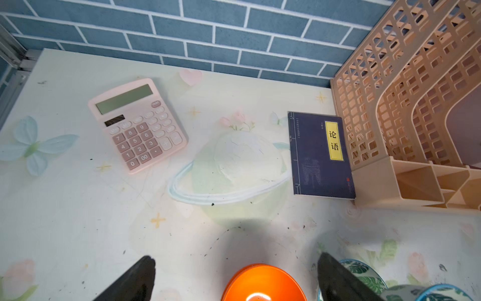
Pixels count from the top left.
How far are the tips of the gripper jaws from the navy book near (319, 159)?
334 millimetres.
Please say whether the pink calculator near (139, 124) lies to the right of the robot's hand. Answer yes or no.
No.
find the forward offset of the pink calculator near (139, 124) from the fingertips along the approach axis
243 millimetres.
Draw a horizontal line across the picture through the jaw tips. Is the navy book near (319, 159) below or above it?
Above.
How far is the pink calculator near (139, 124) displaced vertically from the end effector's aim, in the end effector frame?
Up: 3 millimetres.
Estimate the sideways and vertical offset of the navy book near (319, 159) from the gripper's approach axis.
Right: 185 millimetres and down: 76 millimetres.
